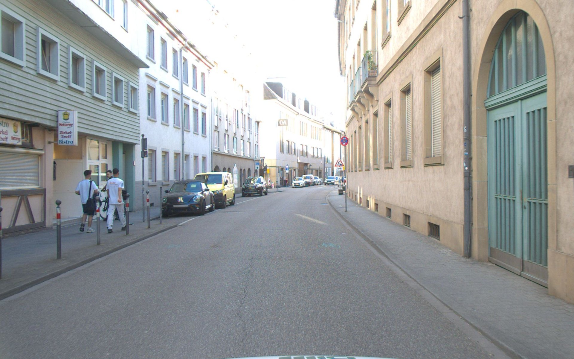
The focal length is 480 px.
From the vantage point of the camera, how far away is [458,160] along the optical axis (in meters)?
9.66

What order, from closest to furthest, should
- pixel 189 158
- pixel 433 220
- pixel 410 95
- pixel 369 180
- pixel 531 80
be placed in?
pixel 531 80 < pixel 433 220 < pixel 410 95 < pixel 369 180 < pixel 189 158

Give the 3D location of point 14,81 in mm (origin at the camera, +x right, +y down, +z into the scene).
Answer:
(-6927, -2265, 12054)

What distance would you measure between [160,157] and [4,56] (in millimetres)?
14673

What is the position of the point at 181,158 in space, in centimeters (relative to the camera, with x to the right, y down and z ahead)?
(-685, -109, 2982)

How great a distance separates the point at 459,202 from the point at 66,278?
7.30 m

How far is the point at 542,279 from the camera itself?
6912mm

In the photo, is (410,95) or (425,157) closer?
(425,157)

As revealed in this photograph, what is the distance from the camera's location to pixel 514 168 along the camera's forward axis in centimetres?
790

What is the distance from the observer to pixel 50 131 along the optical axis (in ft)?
47.4

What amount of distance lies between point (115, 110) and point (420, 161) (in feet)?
41.0

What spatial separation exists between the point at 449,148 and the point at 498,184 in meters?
1.87

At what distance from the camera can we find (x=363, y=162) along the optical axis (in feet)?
79.7

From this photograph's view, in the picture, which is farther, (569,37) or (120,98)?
(120,98)

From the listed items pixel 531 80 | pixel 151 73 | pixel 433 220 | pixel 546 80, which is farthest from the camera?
pixel 151 73

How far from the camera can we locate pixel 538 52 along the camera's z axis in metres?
7.01

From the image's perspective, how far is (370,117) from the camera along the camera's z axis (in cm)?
2142

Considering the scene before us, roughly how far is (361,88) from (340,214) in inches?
213

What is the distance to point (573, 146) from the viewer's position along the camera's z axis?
19.2 feet

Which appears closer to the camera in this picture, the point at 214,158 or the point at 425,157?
the point at 425,157

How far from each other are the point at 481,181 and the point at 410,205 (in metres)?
5.09

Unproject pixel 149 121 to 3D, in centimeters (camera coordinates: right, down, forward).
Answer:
(-721, -269, 2450)

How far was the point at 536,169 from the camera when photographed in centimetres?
721
